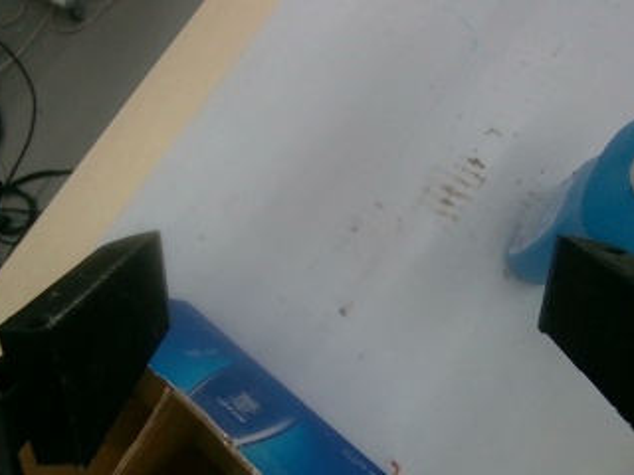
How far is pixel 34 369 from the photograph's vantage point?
0.062 m

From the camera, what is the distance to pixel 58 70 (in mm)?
1322

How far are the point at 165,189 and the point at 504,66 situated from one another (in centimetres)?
35.1

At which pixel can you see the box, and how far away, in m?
(236, 394), 0.288 m

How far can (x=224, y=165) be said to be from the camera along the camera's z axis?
17.00 inches

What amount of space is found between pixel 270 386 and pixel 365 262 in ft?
0.445

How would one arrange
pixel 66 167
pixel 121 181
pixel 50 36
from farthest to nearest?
1. pixel 50 36
2. pixel 66 167
3. pixel 121 181

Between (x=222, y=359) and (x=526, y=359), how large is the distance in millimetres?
247

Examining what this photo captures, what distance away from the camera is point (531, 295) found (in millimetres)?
364

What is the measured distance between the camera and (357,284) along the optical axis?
38.9cm

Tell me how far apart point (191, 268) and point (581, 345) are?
0.377 metres

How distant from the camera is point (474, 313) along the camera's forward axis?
1.209ft

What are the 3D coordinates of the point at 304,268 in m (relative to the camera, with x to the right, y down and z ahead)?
(-0.012, 0.029, 0.400)

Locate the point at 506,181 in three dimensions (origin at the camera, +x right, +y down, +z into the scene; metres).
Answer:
(0.168, -0.050, 0.384)

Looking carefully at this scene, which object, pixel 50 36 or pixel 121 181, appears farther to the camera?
pixel 50 36

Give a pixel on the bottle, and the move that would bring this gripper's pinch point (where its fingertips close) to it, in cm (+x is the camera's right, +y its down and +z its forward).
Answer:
[613,198], offset (13.7, -2.7, 9.8)

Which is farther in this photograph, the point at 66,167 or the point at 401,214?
the point at 66,167

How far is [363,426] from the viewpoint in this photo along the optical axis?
1.204 feet

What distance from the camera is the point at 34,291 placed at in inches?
18.14
